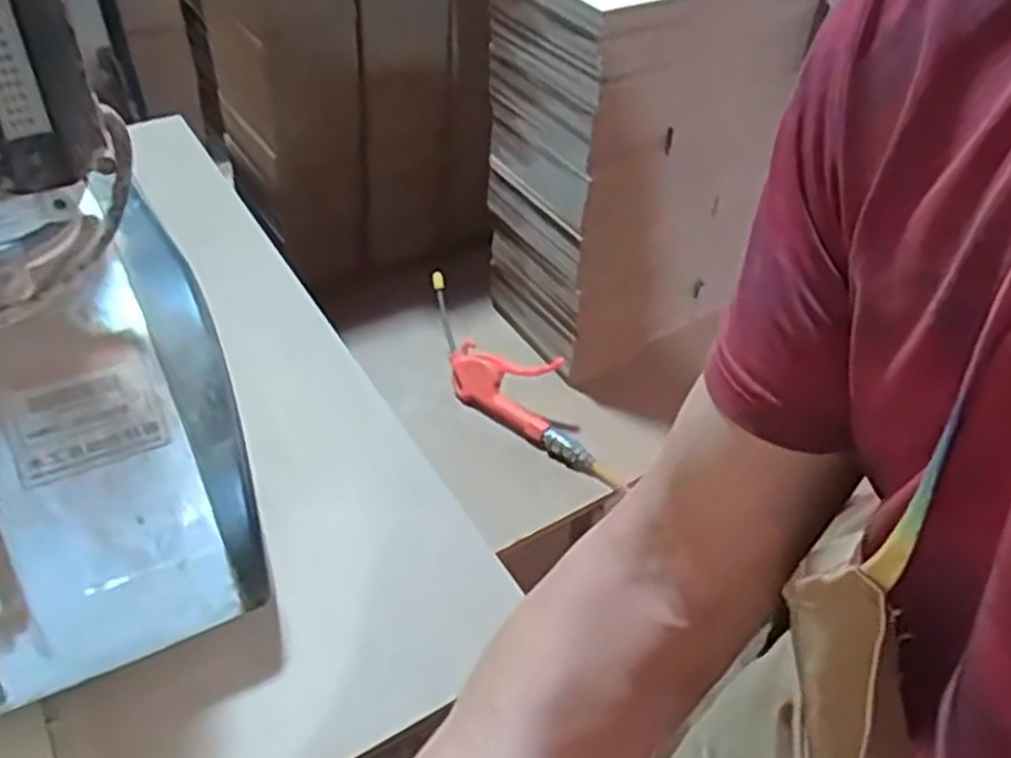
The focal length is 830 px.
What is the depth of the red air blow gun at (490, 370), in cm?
85.8
